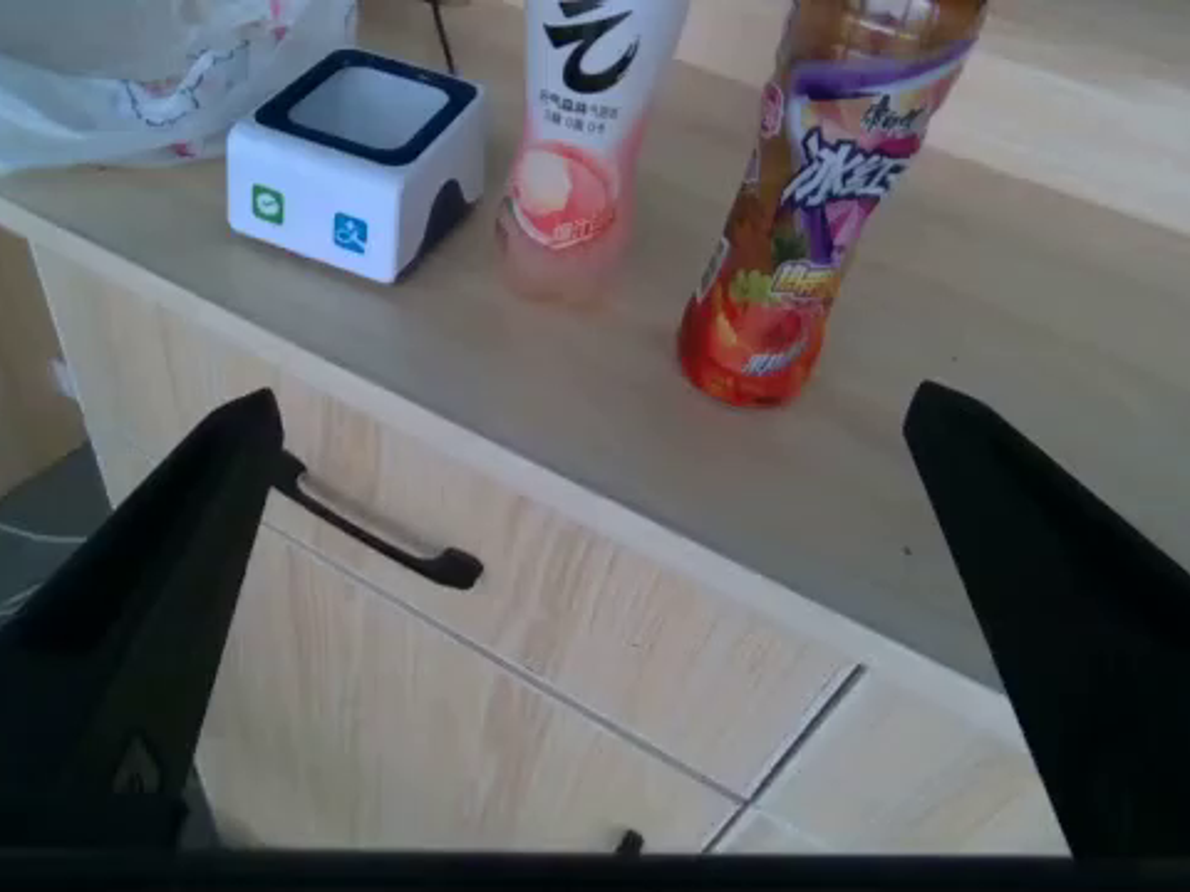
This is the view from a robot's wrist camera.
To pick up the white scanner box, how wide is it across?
12.2 centimetres
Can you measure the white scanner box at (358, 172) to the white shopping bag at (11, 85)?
21.9 centimetres
